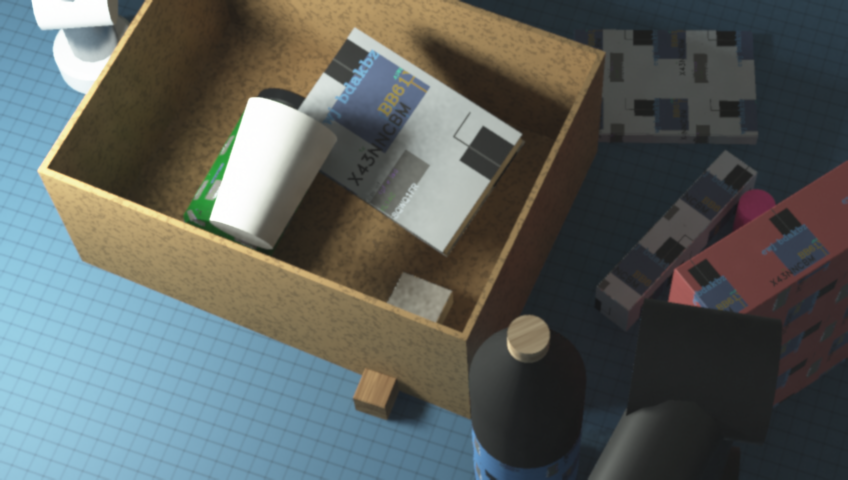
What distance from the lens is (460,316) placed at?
1561 millimetres

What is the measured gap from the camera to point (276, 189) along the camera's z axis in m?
1.440

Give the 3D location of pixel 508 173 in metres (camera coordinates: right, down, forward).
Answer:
(0.080, -0.063, 1.628)

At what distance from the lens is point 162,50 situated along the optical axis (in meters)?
1.595

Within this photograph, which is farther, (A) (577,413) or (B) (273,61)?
(B) (273,61)

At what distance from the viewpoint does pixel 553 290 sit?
1.572m

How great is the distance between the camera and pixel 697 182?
5.139 feet

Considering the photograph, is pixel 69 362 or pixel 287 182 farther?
pixel 69 362

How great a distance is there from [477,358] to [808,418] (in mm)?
377

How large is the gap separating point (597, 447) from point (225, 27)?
57.2 centimetres

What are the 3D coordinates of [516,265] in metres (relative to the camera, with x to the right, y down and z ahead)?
(0.079, 0.022, 1.456)

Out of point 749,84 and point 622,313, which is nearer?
point 622,313

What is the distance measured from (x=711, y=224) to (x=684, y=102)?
14.8cm

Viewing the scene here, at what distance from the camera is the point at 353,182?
1.509m

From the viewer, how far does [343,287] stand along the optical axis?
1394mm

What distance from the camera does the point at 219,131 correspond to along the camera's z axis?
65.56 inches

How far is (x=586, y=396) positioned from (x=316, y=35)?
0.447 meters

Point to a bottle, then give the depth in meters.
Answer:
(527, 404), 1.247 meters
